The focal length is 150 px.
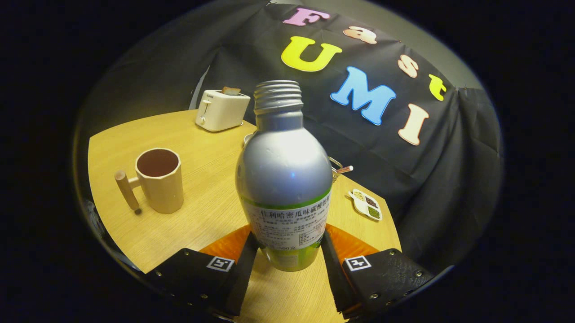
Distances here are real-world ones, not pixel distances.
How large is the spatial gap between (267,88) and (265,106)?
0.48 inches

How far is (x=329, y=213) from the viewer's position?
390 millimetres

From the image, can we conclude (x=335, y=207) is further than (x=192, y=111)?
No

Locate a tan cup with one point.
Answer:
(160, 179)

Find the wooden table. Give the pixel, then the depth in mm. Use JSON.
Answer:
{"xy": [201, 210], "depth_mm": 246}

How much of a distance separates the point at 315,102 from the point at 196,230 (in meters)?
0.741

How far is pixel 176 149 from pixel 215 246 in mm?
421

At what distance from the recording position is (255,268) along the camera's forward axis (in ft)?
0.630

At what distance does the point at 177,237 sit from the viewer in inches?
6.81

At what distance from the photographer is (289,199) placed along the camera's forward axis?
7.4cm

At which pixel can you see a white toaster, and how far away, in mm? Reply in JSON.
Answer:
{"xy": [222, 110], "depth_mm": 457}

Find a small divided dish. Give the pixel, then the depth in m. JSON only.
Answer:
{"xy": [367, 204], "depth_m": 0.465}

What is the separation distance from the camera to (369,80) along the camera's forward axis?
0.536m

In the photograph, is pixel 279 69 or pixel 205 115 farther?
pixel 279 69

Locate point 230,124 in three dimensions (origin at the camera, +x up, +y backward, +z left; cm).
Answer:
(21.3, -57.2, 26.1)

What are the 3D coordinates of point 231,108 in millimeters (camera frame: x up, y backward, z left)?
(265, -496, 234)

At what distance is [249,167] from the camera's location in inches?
3.02

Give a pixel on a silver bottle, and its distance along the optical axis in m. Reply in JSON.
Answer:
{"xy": [284, 170], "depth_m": 0.072}

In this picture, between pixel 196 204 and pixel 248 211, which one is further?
pixel 196 204

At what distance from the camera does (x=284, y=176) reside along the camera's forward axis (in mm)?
72

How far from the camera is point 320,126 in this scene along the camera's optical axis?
0.702 m

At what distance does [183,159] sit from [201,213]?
210mm

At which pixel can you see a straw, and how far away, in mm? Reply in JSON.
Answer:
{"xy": [343, 169], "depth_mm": 377}
